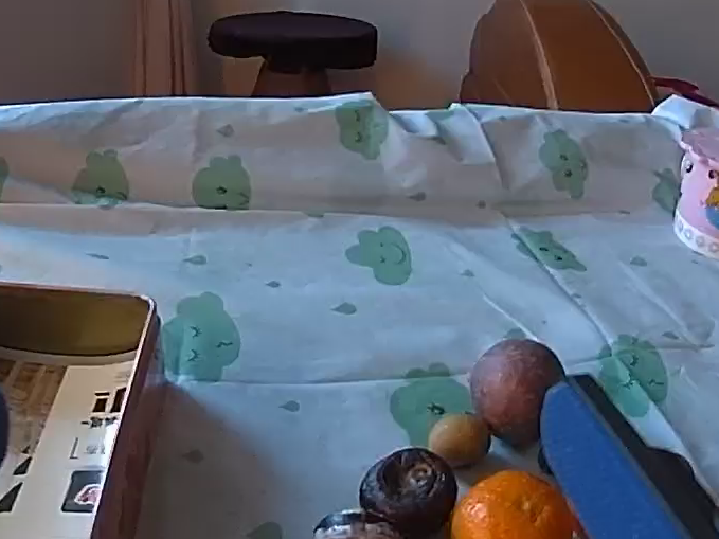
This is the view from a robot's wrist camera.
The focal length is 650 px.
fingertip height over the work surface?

4.8 in

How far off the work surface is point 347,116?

2.0 in

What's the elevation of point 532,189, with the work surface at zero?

0.6 in

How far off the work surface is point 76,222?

0.0 in

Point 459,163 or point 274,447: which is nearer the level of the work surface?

point 274,447

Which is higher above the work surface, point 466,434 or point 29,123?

point 29,123

